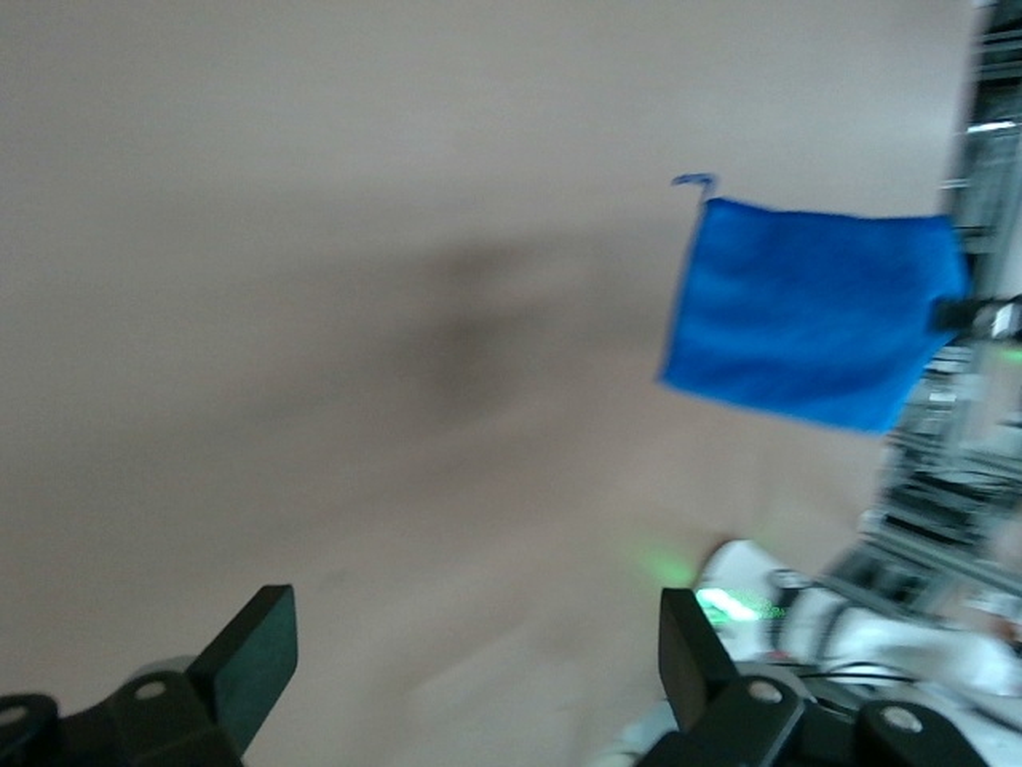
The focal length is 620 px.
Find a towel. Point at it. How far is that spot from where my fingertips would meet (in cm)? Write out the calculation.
Where the fingertips would meet: pixel (477, 624), depth ≈ 16.4 cm
Towel: pixel (804, 312), depth ≈ 46.5 cm
Forward = object depth - fingertip depth = 46.5 - 16.4 = 30.1 cm
Right of the fingertips ≈ 22.8 cm
Down from the fingertips ≈ -12.1 cm
Straight-line distance = √(forward² + right² + down²) = √(30.1² + 22.8² + (-12.1)²) = 39.7 cm
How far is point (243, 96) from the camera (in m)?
0.42
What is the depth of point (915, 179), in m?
1.24
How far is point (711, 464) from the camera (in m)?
0.97
